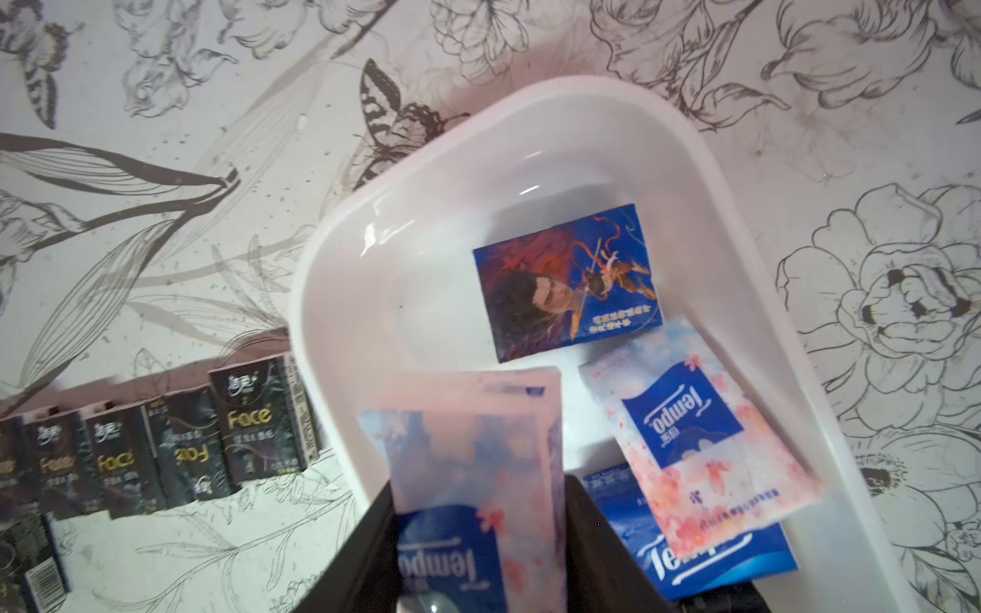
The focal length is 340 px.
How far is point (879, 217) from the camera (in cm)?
15.7
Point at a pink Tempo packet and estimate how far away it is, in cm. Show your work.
Location: (720, 475)
Opposite edges: (631, 469), (753, 405)
Size in pixels = sqrt((753 - 631)**2 + (469 - 405)**2) = 138 px
Real size ~ 5.0 cm
Distance = focal length * real size / size in pixels = 340 * 5.0 / 138 = 12.3 cm
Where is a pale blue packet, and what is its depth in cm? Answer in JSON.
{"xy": [465, 432], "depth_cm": 6.8}
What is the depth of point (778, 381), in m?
0.12
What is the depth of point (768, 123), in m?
0.16
